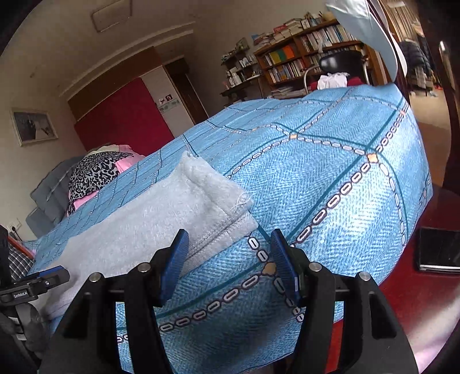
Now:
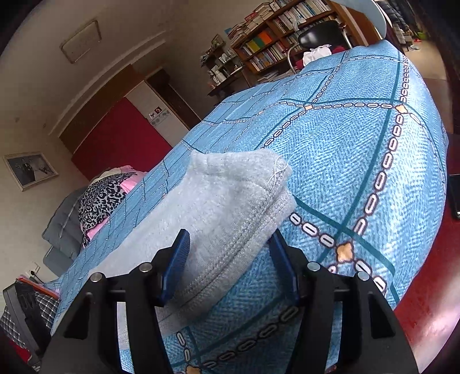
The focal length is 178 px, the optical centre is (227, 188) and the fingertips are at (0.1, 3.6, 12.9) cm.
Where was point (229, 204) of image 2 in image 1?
[199, 215]
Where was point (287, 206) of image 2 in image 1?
[242, 224]
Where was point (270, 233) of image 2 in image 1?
[223, 243]
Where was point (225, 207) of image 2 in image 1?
[196, 216]
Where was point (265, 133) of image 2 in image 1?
[247, 153]
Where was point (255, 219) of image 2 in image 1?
[214, 233]
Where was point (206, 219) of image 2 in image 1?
[178, 217]
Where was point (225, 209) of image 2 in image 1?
[195, 217]
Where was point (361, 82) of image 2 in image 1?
[349, 123]
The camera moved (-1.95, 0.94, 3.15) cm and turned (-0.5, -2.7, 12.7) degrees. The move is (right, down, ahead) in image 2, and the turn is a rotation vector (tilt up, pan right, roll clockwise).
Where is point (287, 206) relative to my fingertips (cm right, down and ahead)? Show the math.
Same point in image 1: (242, 224)
Lens distortion: too large to triangulate
Estimated depth ≈ 11.3 cm
Right of the camera = (x - centre x) · depth / focal length = (287 - 227) · 11.3 / 178 = 3.8 cm
Down from the camera = (y - centre y) · depth / focal length = (206 - 188) · 11.3 / 178 = 1.1 cm
Offset = (right, down, depth) - fingertips = (3.8, 1.1, 11.3) - (0.1, 3.6, 12.9) = (3.7, -2.5, -1.6) cm
Would closing now pinch that exact spot? no
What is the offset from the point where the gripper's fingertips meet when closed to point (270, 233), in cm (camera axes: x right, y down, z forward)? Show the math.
Same point in image 1: (223, 243)
Lens distortion: too large to triangulate
Estimated depth ≈ 11.0 cm
Right of the camera ≈ 2.8 cm
Down from the camera ≈ 2.9 cm
Offset = (right, down, depth) - fingertips = (2.8, 2.9, 11.0) - (0.1, 3.6, 12.9) = (2.7, -0.7, -1.9) cm
Would closing now pinch that exact spot? maybe
